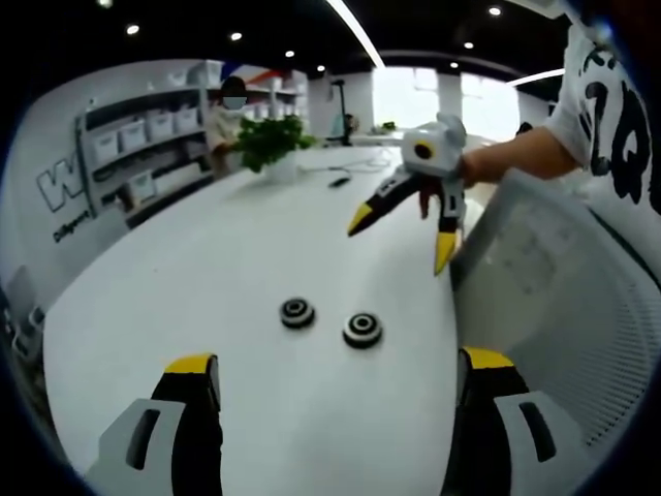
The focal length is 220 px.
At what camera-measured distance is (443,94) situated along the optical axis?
10.821 feet

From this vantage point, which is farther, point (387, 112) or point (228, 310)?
point (387, 112)

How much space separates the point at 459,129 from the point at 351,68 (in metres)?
5.249

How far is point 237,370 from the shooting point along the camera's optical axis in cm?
20.4

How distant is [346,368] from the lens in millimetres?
205

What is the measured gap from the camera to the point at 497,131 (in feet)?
10.194

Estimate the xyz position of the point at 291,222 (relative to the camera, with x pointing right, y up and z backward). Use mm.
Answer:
(-105, 75, -513)

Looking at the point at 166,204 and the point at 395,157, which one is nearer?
the point at 395,157

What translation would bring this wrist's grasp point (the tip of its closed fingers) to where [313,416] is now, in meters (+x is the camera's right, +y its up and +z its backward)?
(-0.024, -0.092, -0.046)

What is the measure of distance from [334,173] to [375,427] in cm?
91.8

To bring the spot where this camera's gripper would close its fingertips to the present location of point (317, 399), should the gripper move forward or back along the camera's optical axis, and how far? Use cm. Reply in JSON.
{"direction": "forward", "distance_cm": 6.2}

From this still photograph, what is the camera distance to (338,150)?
1638 mm

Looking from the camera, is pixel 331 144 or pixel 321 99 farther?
pixel 321 99

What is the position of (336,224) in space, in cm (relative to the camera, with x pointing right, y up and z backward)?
(0.1, 6.4, -48.1)

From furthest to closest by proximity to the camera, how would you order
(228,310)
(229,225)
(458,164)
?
(229,225), (228,310), (458,164)

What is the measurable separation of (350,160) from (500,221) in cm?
104.2

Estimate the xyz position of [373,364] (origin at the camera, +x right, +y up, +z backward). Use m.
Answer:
(0.039, -0.115, -0.207)

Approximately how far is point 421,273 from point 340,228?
0.204 m

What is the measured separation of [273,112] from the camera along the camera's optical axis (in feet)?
9.619

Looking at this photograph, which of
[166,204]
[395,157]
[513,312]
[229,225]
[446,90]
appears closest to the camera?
[513,312]

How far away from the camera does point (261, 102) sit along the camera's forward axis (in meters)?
2.784

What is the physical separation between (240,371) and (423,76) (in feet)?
17.482

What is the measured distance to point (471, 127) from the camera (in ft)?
11.052

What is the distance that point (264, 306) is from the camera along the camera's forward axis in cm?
28.8

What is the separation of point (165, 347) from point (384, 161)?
3.930 feet

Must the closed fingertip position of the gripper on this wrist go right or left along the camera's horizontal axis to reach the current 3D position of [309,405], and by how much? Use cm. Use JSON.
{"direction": "left", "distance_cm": 2.9}

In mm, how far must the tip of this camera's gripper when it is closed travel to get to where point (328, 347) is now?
122
